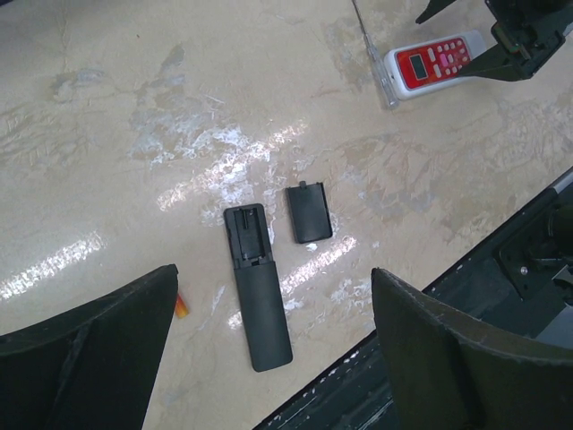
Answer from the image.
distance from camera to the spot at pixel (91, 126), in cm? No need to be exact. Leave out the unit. 30
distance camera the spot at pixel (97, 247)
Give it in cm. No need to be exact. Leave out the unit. 29
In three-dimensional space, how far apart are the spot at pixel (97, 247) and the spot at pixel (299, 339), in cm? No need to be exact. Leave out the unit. 20
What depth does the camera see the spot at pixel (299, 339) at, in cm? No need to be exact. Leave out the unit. 33
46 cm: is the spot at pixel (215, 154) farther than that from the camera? no
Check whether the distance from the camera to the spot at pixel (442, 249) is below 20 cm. no
